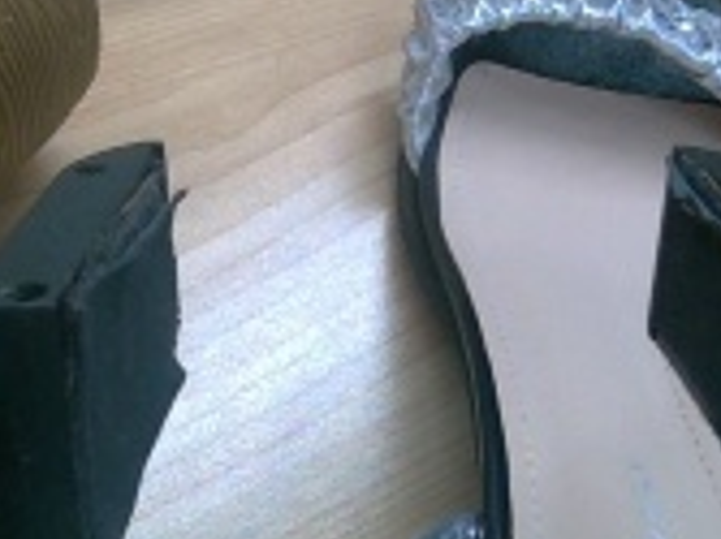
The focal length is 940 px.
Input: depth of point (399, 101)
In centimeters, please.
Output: ~21.4 cm
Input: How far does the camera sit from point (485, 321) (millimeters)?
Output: ~174 mm
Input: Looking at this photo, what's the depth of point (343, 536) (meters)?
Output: ~0.181 m
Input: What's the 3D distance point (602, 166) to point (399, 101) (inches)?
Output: ~2.0 in
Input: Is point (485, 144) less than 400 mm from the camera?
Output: yes
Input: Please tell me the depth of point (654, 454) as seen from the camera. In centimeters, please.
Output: ~16.0 cm
